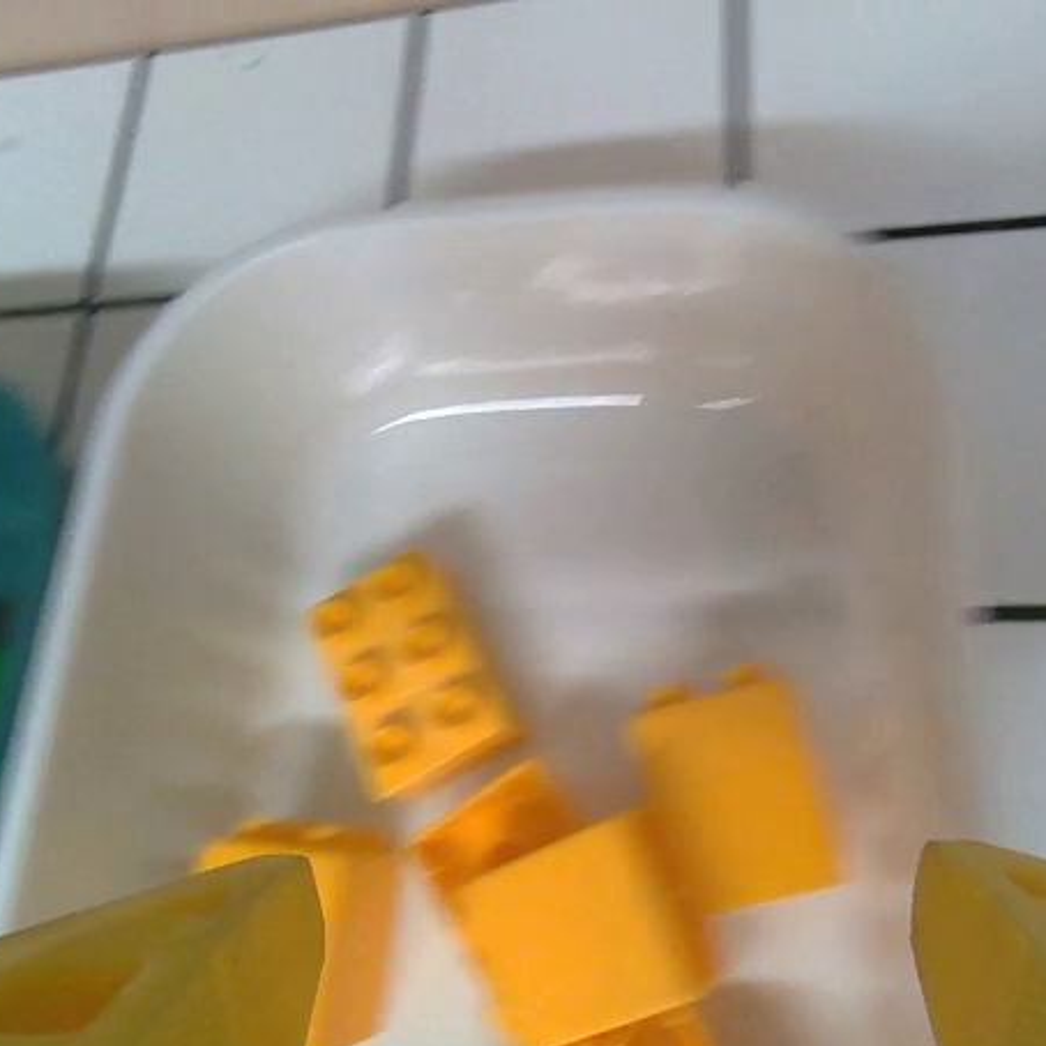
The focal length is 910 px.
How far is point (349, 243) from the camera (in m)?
0.184
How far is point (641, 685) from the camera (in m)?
0.208
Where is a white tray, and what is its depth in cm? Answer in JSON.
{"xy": [544, 302], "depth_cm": 19.5}
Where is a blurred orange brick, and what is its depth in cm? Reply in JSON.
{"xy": [579, 936], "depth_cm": 16.0}
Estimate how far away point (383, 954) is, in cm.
19.7
